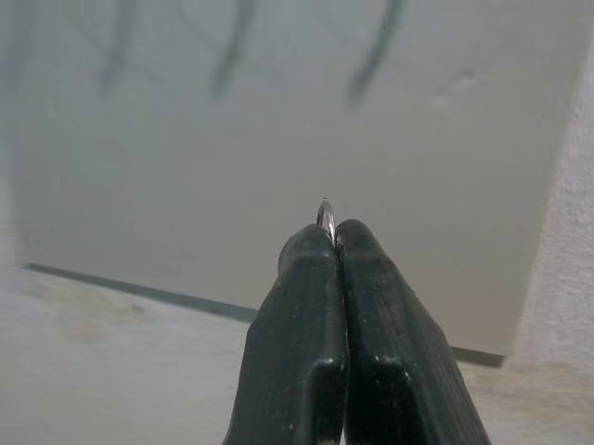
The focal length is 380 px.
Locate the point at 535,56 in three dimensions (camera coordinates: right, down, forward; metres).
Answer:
(0.076, -0.052, 0.119)

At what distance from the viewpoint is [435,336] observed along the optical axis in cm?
6.2

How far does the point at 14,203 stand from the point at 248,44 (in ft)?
0.53

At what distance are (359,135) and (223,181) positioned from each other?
0.06 m

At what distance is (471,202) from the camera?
140mm

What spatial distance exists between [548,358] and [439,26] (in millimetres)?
137

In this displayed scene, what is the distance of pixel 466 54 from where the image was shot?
4.91 inches

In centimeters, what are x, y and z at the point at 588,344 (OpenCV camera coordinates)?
(11.5, 5.0, 14.7)

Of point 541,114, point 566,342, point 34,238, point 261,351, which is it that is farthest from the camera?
point 34,238

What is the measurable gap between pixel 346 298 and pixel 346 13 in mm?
107

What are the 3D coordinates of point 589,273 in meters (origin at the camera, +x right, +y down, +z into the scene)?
(0.109, 0.021, 0.138)

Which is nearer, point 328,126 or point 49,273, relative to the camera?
point 328,126

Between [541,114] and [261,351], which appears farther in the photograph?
[541,114]

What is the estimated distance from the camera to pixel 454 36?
124 millimetres

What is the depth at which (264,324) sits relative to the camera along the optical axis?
6.3 centimetres

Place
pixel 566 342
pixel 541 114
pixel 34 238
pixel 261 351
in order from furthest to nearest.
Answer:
pixel 34 238 → pixel 566 342 → pixel 541 114 → pixel 261 351

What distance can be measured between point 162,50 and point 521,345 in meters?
0.19

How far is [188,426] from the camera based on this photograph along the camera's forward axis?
0.749 ft

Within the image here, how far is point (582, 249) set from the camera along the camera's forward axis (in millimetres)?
136

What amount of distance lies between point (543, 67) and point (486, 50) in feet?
0.06

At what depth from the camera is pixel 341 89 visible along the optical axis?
0.14 meters

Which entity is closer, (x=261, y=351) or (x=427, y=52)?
(x=261, y=351)

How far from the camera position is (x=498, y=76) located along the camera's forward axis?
12.4 centimetres
